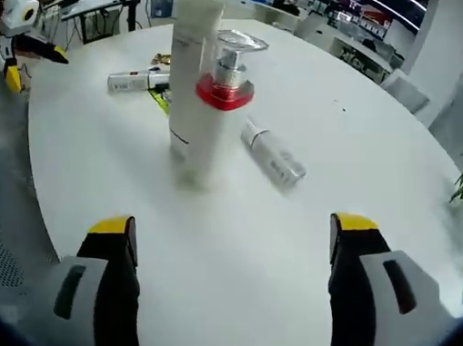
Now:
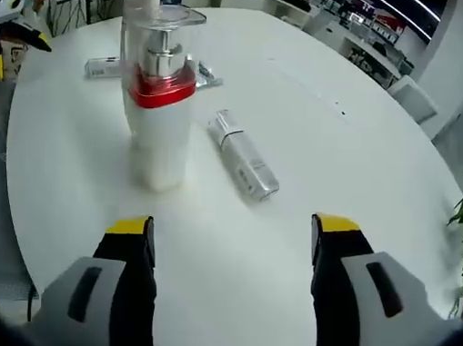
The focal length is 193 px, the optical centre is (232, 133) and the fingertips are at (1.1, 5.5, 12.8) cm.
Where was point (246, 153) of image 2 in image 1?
[275, 147]
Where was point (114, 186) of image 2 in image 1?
[155, 188]
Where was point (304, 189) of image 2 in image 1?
[321, 175]
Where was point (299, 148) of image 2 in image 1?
[312, 142]
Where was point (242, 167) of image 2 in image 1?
[273, 159]
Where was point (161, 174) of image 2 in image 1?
[214, 171]
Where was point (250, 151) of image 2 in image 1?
[278, 145]
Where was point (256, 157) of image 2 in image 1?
[284, 150]
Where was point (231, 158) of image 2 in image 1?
[262, 153]
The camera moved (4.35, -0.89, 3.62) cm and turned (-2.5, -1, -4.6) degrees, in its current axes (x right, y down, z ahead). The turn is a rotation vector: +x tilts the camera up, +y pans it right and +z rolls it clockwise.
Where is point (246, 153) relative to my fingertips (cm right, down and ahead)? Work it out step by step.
Match in image 1: (275, 147)
Lens distortion: small
Corrected for the turn = (275, 147) rotated by (2.5, 1, 4.6) degrees = (278, 142)
Shift in x = 278 - 246 = 32 px
Pixels from centre = 278 - 232 = 46 px
Depth = (focal length * move right - pixels from centre * move ahead) / shift = (193 * 4.35 - 46 * 3.62) / 32 = (839.55 - 166.52) / 32 = 673.03 / 32 = 21.0 cm
Right of the camera = (x - centre x) * depth / focal length = (246 - 232) * 21.0 / 193 = 1.5 cm
Down from the camera = (y - centre y) * depth / focal length = (153 - 133) * 21.0 / 193 = 2.2 cm
Offset = (right, down, depth) - fingertips = (1.5, 2.2, 21.0) - (1.1, 5.5, 12.8) = (0.4, -3.3, 8.2) cm
If I closed now, would that point be between the fingertips? no
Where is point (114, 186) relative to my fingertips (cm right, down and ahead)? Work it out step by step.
Match in image 1: (155, 188)
Lens distortion: too large to triangulate
Depth ~ 17.2 cm
Right of the camera ~ -12.7 cm
Down from the camera ~ 5.7 cm
Offset = (right, down, depth) - fingertips = (-12.7, 5.7, 17.2) - (1.1, 5.5, 12.8) = (-13.8, 0.2, 4.4) cm
If I closed now, would that point be between the fingertips? no
